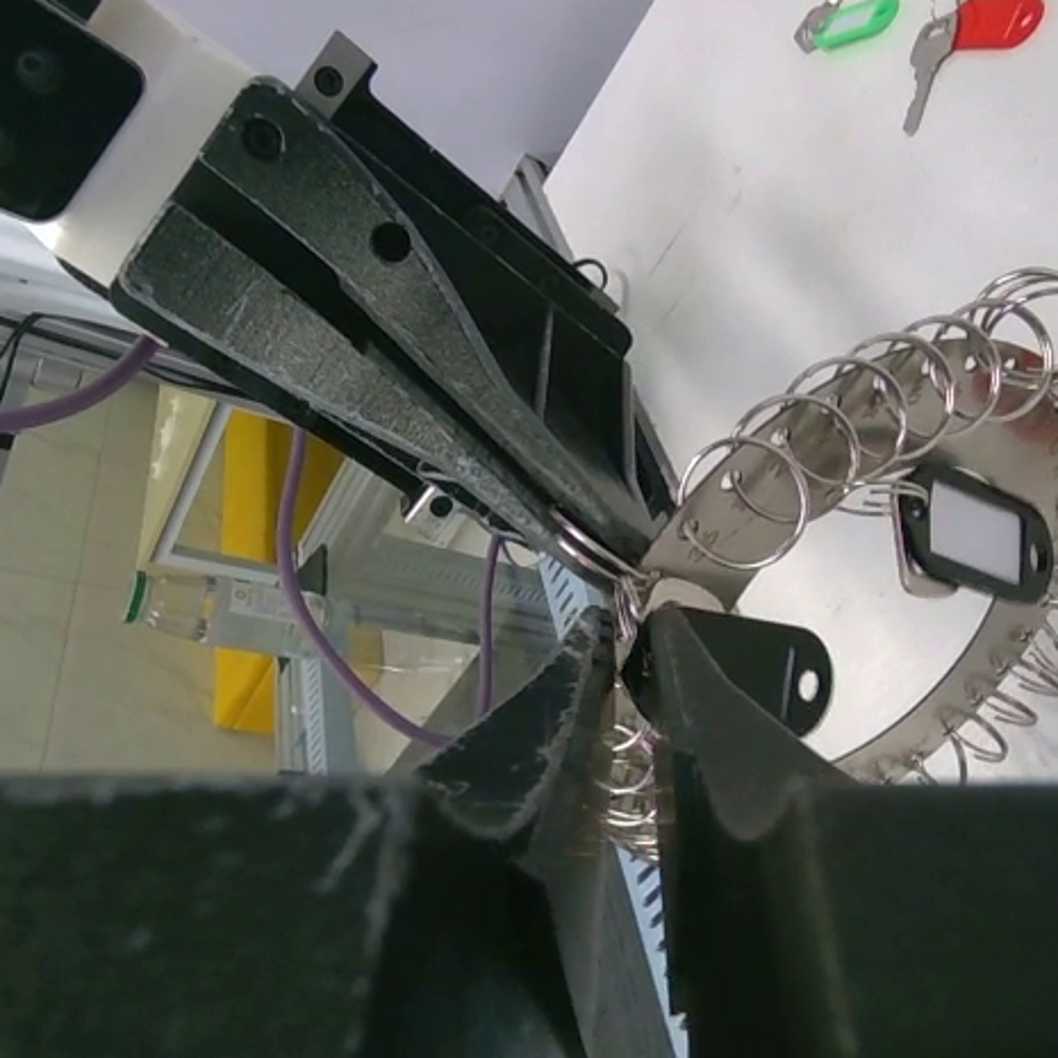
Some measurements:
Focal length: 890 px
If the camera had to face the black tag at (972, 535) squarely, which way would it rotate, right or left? Right.
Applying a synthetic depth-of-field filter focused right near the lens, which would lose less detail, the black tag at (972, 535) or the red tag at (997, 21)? The black tag.
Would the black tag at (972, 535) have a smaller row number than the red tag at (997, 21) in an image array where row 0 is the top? No.
